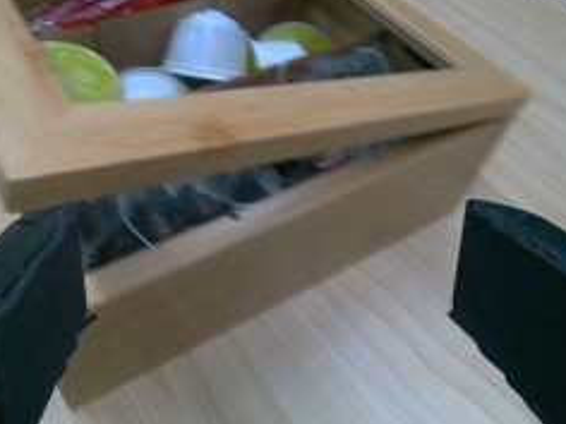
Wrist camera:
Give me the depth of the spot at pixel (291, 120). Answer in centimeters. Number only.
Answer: 17.1
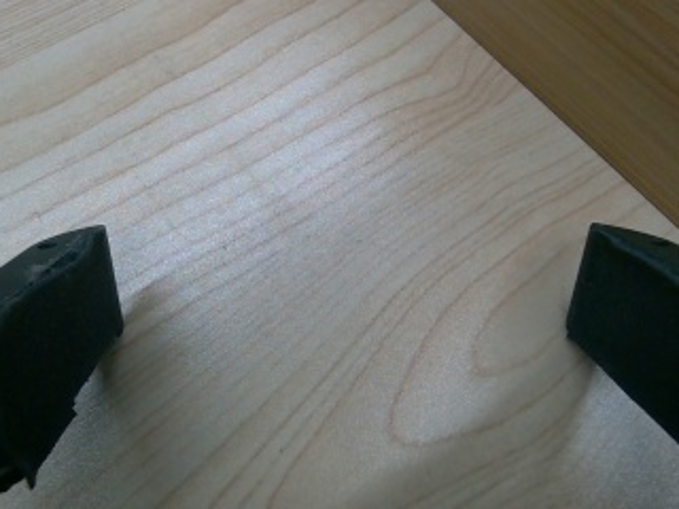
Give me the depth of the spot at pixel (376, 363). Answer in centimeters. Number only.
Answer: 9.3
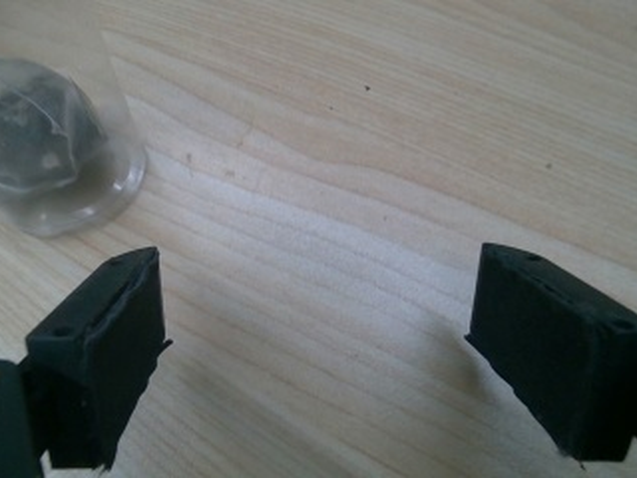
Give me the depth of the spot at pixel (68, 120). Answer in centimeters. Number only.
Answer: 12.4
